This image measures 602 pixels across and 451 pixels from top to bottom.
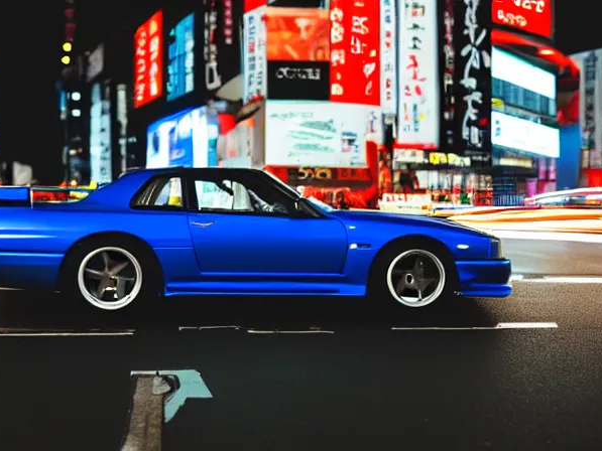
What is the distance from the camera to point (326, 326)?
627cm

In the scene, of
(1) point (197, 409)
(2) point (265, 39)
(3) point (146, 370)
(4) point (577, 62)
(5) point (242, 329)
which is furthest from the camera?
(4) point (577, 62)

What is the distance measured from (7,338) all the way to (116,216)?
55.1 inches

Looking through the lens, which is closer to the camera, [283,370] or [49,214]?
[283,370]

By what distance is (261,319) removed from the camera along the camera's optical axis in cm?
664

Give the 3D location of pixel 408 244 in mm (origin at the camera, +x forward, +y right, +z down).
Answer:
(6746, 914, 158)

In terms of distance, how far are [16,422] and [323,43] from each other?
43664 mm

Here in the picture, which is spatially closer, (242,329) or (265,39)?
(242,329)

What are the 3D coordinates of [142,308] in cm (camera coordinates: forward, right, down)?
(672, -132, 70)

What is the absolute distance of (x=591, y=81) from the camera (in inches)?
2850

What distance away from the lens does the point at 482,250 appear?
6.83 meters

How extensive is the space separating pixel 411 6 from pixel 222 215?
4438 centimetres

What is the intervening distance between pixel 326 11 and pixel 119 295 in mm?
41386

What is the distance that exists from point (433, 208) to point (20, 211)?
28301 mm

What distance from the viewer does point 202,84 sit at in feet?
175

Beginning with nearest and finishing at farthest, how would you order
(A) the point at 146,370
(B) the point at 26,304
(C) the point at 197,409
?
1. (C) the point at 197,409
2. (A) the point at 146,370
3. (B) the point at 26,304

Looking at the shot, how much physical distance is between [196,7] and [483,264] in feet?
173

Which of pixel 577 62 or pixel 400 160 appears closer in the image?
pixel 400 160

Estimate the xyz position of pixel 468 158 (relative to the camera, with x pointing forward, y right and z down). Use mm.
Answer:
(53359, 11234, -4500)

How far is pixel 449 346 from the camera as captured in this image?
17.9 ft

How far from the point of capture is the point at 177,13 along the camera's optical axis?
60.7m

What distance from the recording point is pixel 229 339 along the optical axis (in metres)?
5.72

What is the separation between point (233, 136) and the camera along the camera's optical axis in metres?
50.5
